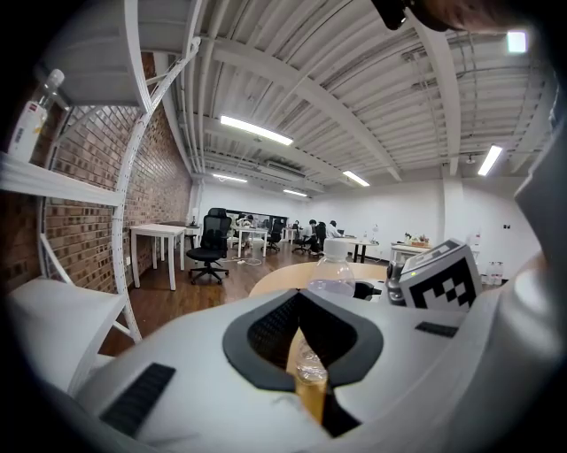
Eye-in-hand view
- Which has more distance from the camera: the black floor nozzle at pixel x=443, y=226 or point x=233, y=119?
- Black floor nozzle not found
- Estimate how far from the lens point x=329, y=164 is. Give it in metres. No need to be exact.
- Roughly 3.5 m
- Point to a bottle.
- x=332, y=275
